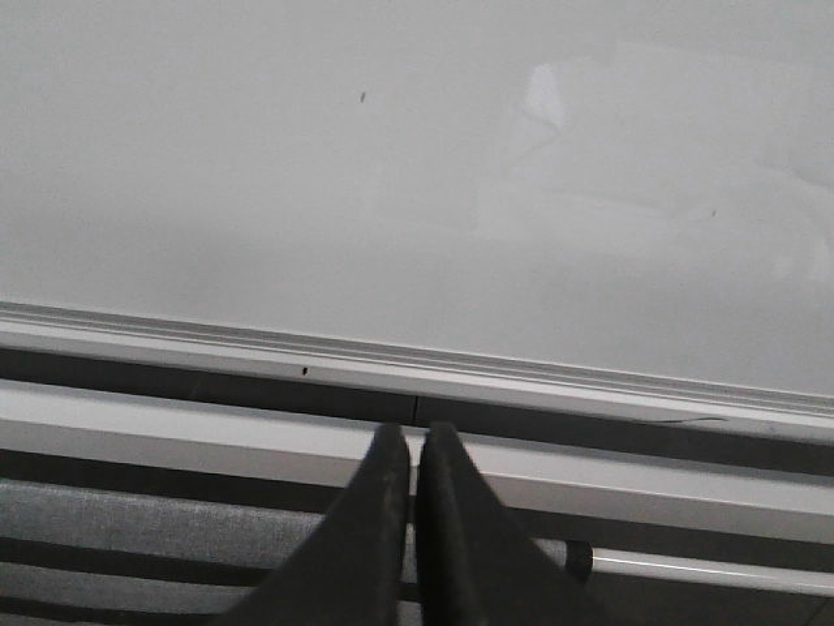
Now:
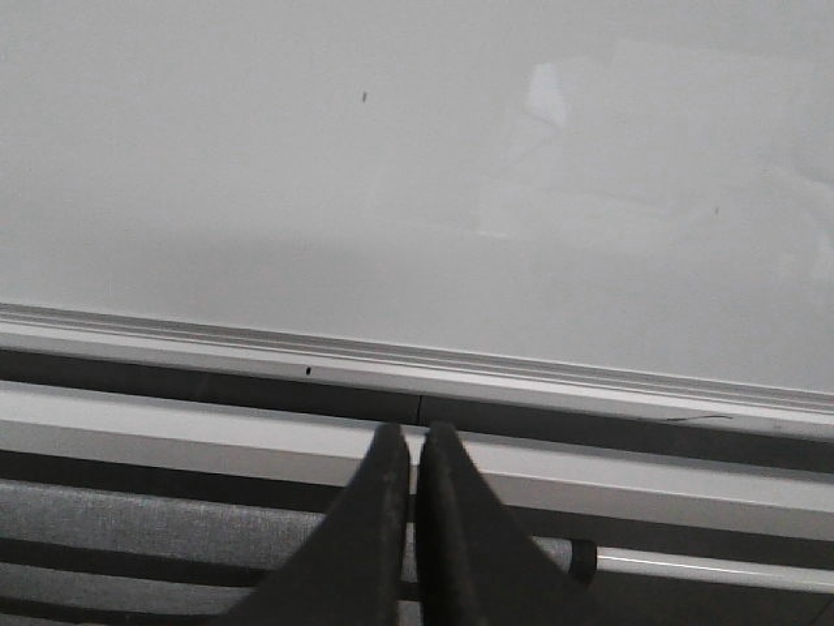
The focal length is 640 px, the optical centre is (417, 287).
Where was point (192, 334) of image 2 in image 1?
[188, 333]
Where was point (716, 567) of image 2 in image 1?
[709, 568]
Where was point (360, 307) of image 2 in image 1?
[357, 307]
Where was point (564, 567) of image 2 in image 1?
[561, 568]
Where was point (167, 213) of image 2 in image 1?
[164, 212]
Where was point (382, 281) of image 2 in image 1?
[379, 281]
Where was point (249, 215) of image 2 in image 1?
[246, 215]
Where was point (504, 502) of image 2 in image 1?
[503, 503]
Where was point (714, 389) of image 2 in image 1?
[709, 391]
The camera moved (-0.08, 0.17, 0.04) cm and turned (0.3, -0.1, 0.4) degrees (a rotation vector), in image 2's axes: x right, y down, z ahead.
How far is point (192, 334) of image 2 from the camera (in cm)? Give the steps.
Match in image 1: (188, 333)
Lens distortion: small
With the camera's turn undone = (188, 333) rotated by (-0.3, 0.1, -0.4) degrees = (190, 338)
Parallax in y = 338 - 334 = 4 px, too small to triangulate
Estimated depth ≈ 27.0 cm
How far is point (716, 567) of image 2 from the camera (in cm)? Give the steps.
Match in image 1: (709, 568)
Lens distortion: small
With the camera's turn undone = (709, 568) rotated by (-0.3, 0.1, -0.4) degrees = (713, 570)
Parallax in x = 713 - 716 = -3 px, too small to triangulate
Estimated depth ≈ 31.9 cm
